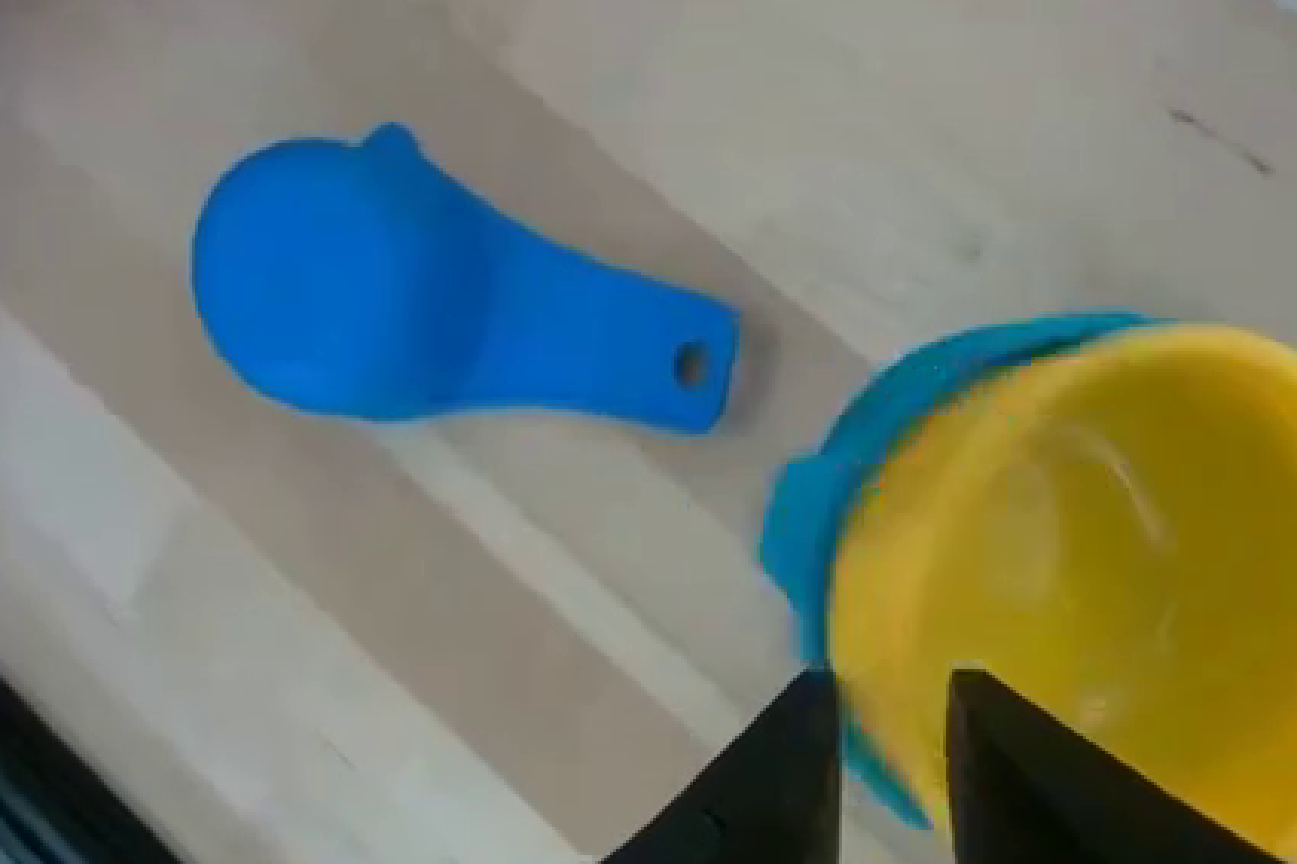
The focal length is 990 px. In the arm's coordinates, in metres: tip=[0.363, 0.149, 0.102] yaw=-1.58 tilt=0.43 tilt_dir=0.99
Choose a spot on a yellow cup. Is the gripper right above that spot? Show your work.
Yellow cup: at (1155, 572)
Where the gripper would land: (1028, 570)
Gap right in the picture: about 0.026 m
Gap up in the picture: about 0.008 m
Picture right, in the arm's axes = (cos(yaw), sin(yaw)) = (cos(-1.58), sin(-1.58)) = (-0.009, -1.000)
Picture up, in the arm's axes = (-sin(yaw), cos(yaw)) = (1.000, -0.009)
Move = gap right * picture right + gap up * picture up = 0.026 * (-0.009, -1.000) + 0.008 * (1.000, -0.009) = (0.008, -0.026) m
New position = tip + move = (0.363, 0.149) + (0.008, -0.026) = (0.371, 0.123) m
Length of the move = sqrt(0.008^2 + (-0.026)^2) = 0.027 m
Lined up (within 0.02 m)? 0.027 >= 0.02, so no
